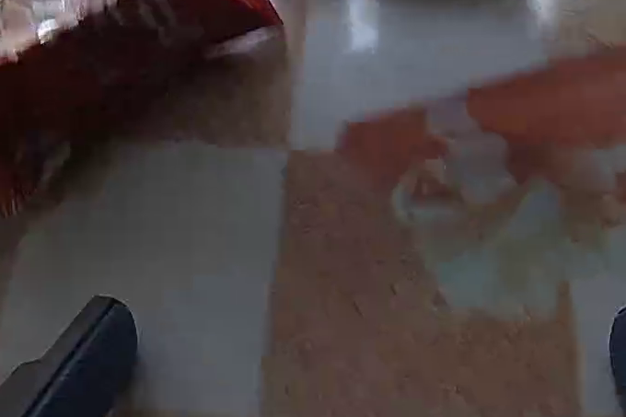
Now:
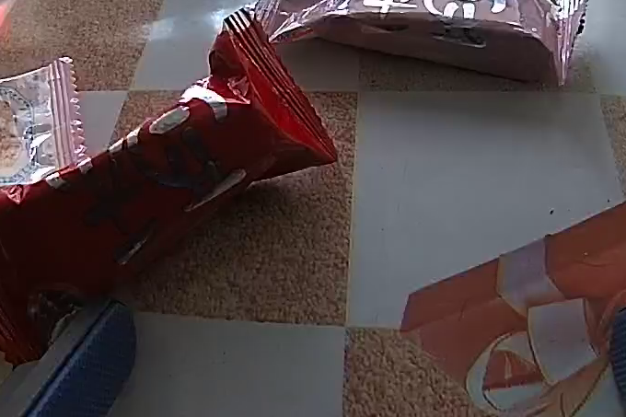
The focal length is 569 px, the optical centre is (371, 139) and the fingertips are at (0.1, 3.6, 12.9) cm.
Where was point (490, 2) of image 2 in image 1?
out of view
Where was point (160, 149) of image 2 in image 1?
[133, 9]
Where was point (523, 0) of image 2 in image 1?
out of view
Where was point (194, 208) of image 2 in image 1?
[160, 57]
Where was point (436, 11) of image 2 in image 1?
out of view
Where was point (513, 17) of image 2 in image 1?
out of view
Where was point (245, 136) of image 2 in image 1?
out of view
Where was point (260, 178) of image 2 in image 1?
[221, 39]
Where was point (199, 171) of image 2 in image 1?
[164, 26]
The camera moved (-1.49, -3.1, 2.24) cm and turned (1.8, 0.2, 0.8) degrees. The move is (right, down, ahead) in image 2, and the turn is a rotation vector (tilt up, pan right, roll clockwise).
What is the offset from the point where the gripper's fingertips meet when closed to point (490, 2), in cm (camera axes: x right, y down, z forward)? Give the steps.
Same point in image 1: out of view, so can't triangulate
Depth: about 14.7 cm
Right of the camera: about 3.2 cm
Down from the camera: about -3.7 cm
Offset = (right, down, depth) - fingertips = (3.2, -3.7, 14.7) - (0.1, 3.6, 12.9) = (3.1, -7.3, 1.8) cm
Between the fingers? no
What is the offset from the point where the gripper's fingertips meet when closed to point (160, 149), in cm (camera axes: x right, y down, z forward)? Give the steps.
Same point in image 1: (133, 9)
Lens distortion: too large to triangulate
Depth: about 10.5 cm
Right of the camera: about -4.1 cm
Down from the camera: about 0.2 cm
Offset = (right, down, depth) - fingertips = (-4.1, 0.2, 10.5) - (0.1, 3.6, 12.9) = (-4.2, -3.4, -2.4) cm
Between the fingers? no
